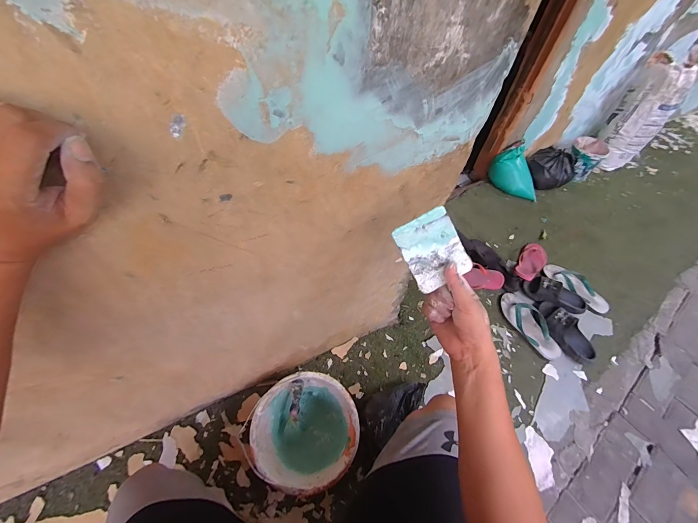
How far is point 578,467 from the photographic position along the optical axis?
2.856 feet

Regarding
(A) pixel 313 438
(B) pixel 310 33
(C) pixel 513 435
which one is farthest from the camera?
(A) pixel 313 438

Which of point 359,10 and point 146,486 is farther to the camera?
point 146,486

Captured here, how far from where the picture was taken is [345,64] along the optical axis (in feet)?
0.969

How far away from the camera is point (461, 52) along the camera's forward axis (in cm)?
35.0

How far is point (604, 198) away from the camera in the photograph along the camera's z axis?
1.515 m

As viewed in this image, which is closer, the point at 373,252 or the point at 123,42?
the point at 123,42

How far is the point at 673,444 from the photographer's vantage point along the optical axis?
3.083 ft

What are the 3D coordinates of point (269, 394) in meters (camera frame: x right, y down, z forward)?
(-0.199, 0.333, 0.747)

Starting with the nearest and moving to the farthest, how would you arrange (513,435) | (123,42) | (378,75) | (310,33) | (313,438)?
1. (123,42)
2. (310,33)
3. (378,75)
4. (513,435)
5. (313,438)

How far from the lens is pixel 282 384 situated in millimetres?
761

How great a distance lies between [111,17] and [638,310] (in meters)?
1.694

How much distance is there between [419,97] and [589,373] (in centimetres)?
111.9

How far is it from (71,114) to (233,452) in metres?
0.868

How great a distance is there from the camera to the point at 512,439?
1.241ft

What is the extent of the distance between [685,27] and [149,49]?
2399mm

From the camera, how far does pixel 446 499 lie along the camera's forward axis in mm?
554

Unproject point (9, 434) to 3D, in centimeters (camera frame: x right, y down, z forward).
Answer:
(-61.4, 31.3, 53.9)

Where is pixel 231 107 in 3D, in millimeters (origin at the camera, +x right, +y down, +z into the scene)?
(-109, -142, 275)

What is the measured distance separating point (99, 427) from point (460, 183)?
170.9cm

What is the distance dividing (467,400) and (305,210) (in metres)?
0.345

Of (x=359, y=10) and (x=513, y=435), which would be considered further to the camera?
(x=513, y=435)

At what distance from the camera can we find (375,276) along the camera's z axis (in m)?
0.710
